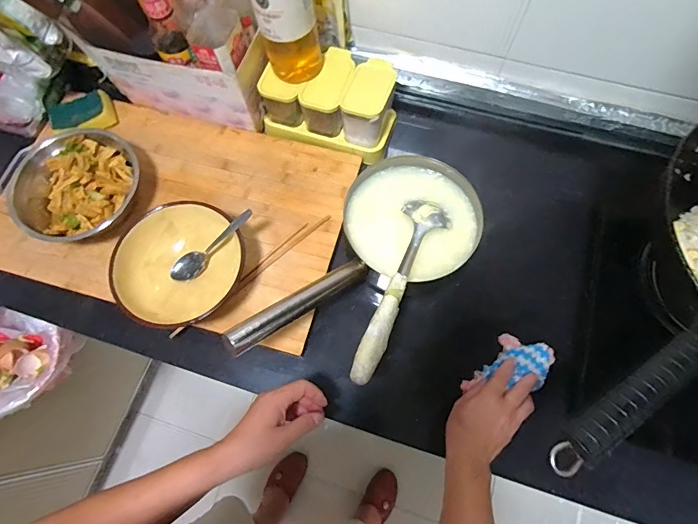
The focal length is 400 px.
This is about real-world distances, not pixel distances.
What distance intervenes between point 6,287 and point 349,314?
0.536 metres

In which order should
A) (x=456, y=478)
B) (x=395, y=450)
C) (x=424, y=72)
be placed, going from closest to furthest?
(x=456, y=478)
(x=424, y=72)
(x=395, y=450)

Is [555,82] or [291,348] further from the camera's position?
[555,82]

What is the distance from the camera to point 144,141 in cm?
67.5

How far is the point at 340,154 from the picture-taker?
2.181 ft

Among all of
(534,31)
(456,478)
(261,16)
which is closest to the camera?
(456,478)

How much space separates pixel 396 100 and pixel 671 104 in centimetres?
42.1

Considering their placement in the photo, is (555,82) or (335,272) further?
(555,82)

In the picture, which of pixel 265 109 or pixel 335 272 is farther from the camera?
pixel 265 109

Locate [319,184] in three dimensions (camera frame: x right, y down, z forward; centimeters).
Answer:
(-4.7, -12.5, 65.2)

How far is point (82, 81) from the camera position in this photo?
713mm

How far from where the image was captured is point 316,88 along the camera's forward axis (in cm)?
62.4

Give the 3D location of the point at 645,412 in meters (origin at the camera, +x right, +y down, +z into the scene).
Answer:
(0.239, 0.121, 0.323)

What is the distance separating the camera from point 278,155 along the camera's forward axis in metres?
0.669

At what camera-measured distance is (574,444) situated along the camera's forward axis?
321 millimetres

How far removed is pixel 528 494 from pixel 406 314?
186.5 centimetres

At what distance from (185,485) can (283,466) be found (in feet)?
2.826

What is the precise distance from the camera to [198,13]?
570mm

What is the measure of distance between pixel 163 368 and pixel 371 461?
71.2cm

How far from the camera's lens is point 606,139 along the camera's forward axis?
66.5 centimetres

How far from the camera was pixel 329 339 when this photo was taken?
1.964 feet

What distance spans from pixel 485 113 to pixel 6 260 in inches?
32.12

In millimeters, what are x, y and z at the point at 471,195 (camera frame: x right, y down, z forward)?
(180, -97, 589)
